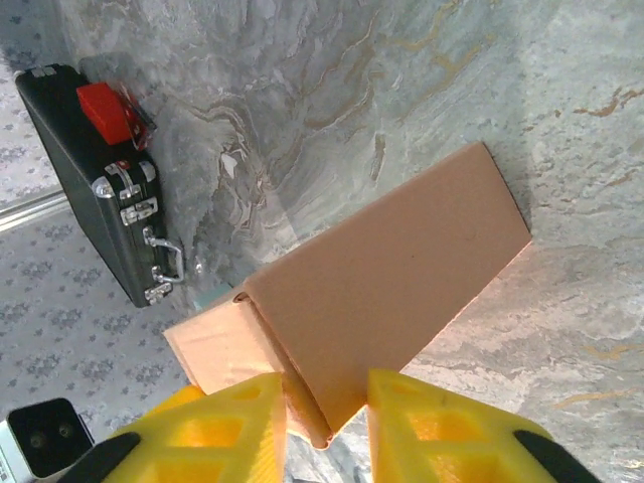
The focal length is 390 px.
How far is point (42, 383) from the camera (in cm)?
66.4
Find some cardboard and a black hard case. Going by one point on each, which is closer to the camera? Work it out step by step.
Cardboard: pixel (354, 302), depth: about 9.8 cm
Black hard case: pixel (78, 153), depth: about 39.7 cm
Depths: 9.8 < 39.7
Closer: cardboard
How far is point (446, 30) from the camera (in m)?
0.129
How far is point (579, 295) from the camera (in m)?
0.138
